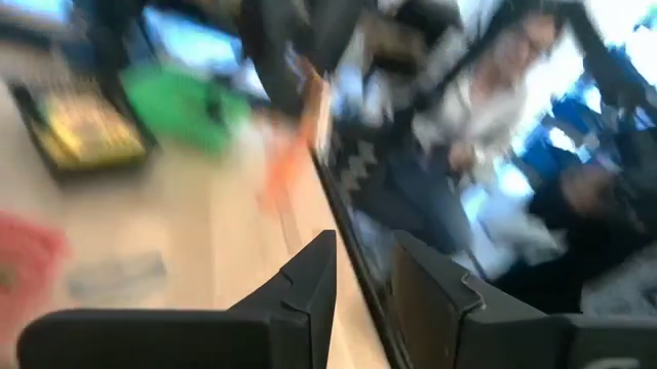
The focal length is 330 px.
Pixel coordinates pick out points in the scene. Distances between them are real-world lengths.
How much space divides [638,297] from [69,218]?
3.457 ft

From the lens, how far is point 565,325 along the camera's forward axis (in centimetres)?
3.7

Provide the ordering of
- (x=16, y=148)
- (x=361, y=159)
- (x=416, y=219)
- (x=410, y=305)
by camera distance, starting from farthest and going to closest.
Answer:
(x=416, y=219) > (x=361, y=159) > (x=16, y=148) > (x=410, y=305)

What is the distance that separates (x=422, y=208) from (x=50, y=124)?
1019mm

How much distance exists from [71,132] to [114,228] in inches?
4.58

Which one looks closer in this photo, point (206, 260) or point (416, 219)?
point (206, 260)

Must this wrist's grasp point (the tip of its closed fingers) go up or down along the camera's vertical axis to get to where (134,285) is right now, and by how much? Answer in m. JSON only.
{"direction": "down", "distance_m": 0.074}

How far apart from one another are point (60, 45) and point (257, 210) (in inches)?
16.47

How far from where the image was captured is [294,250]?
0.438 meters

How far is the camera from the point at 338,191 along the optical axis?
0.585 metres

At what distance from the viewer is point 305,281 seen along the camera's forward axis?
7.0 cm

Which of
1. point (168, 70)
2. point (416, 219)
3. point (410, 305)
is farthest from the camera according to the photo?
point (416, 219)

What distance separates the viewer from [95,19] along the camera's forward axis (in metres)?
0.512

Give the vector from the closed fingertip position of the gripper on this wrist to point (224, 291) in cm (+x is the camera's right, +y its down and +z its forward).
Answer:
(-12.3, 9.1, 24.0)

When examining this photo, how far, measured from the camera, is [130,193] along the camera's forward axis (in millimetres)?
390

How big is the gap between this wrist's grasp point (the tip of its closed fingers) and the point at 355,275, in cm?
36.2

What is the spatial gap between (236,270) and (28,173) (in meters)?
0.242

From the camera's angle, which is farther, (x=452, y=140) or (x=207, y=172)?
(x=452, y=140)

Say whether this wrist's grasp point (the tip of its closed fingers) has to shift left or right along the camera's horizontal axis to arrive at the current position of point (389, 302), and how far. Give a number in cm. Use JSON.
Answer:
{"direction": "right", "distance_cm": 6.0}

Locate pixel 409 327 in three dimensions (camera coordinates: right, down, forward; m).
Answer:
(0.020, 0.036, 0.086)

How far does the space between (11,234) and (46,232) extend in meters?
0.026

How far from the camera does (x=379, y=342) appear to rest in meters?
0.389

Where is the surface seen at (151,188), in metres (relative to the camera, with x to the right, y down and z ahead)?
(-0.223, 0.000, 0.409)

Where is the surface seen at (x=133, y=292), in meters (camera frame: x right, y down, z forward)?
(-0.185, 0.098, 0.308)

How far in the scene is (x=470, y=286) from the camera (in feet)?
0.222

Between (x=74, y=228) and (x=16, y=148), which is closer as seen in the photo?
(x=74, y=228)

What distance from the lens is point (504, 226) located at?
1.004 metres
